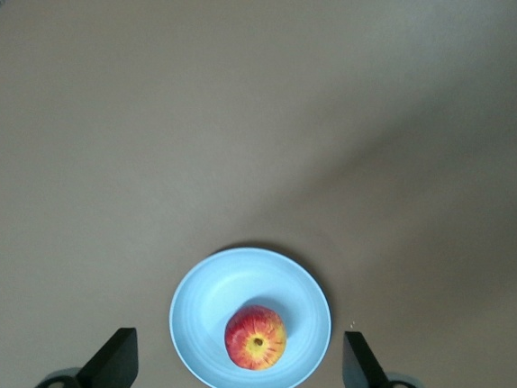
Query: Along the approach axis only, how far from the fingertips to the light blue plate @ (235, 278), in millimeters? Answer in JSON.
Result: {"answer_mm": 273}
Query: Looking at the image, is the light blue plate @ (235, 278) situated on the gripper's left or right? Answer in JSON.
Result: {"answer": "left"}
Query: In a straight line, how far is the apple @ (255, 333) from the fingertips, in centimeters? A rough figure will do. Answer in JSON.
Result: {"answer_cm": 24}
